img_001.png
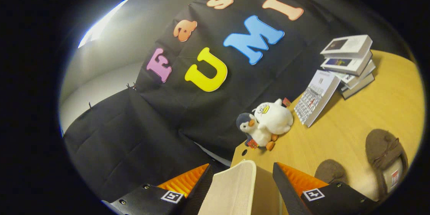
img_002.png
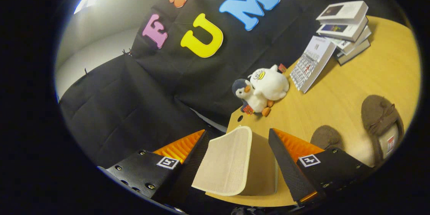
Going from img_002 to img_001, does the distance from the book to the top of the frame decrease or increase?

increase

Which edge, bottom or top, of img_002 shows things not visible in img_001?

bottom

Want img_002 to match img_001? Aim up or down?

up

